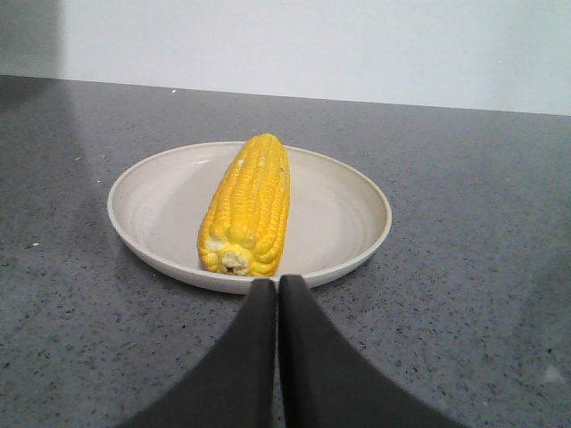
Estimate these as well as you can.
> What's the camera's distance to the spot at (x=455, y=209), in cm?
Around 37.8cm.
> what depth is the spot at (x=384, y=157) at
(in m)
I'd say 0.468m.
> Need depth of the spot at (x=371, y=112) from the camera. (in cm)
60.7cm or so.
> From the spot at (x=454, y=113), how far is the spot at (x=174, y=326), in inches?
Around 21.0in.
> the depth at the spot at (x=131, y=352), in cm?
Somewhere near 21.6cm.
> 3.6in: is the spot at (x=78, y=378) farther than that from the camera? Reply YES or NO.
YES
